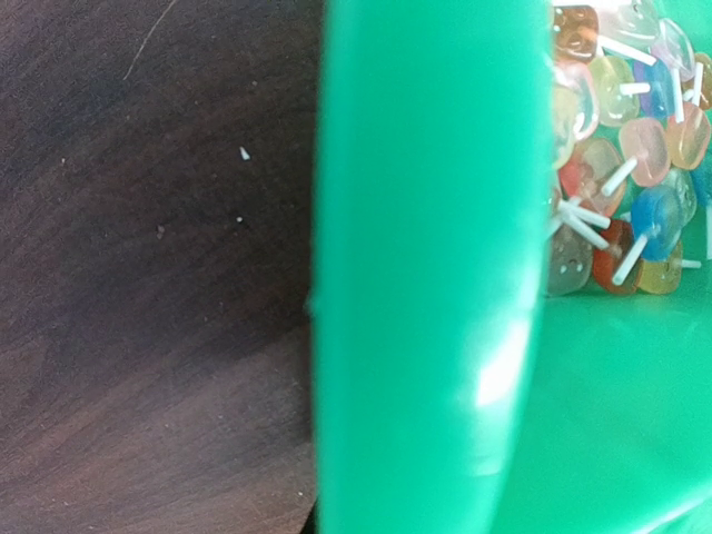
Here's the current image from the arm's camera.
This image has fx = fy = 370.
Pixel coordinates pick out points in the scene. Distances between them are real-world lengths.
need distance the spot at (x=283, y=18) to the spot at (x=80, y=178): 9 cm.
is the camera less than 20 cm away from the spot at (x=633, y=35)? Yes.
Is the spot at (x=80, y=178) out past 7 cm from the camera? Yes.
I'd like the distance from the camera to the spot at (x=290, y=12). 10 cm.
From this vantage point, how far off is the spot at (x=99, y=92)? 10 cm.
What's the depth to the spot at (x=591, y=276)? 11 cm.
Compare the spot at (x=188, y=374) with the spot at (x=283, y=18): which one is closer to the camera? The spot at (x=283, y=18).
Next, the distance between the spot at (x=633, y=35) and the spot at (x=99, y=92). 18 cm.
